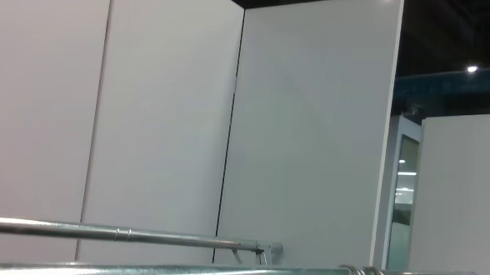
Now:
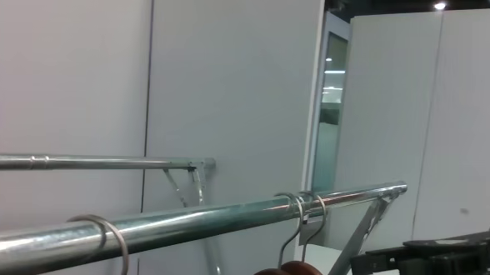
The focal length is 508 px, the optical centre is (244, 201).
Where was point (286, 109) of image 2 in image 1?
[353, 198]
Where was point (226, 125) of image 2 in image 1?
[294, 211]
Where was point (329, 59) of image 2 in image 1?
[402, 161]
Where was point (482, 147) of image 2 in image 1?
out of view
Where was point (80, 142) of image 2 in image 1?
[159, 221]
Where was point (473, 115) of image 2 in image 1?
out of view
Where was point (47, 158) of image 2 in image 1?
[130, 232]
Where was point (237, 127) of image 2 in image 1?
[304, 214]
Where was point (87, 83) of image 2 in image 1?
[170, 169]
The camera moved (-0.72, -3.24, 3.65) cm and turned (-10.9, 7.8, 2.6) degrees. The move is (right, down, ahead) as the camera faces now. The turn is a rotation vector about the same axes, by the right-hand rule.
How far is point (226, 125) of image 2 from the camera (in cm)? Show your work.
In image 1: (294, 211)
Lens distortion: small
With the camera's turn undone = (294, 211) rotated by (10.9, -7.8, -2.6) degrees = (223, 113)
Disparity in y = 113 - 125 = -12 px
Pixels from centre = 113 - 201 = -88 px
Depth = (focal length × move down - pixels from centre × move ahead) / disparity = (508 × (-3.24) - (-88) × 3.65) / (-12) = (-1645.92 - (-321.2)) / (-12) = -1324.72 / (-12) = 110.4 cm
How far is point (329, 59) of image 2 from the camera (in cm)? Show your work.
In image 1: (402, 161)
Lens distortion: small
With the camera's turn undone = (402, 161) rotated by (10.9, -7.8, -2.6) degrees = (329, 58)
Disparity in y = 58 - 59 = -1 px, too small to triangulate
Depth by eye ≈ 569.6 cm
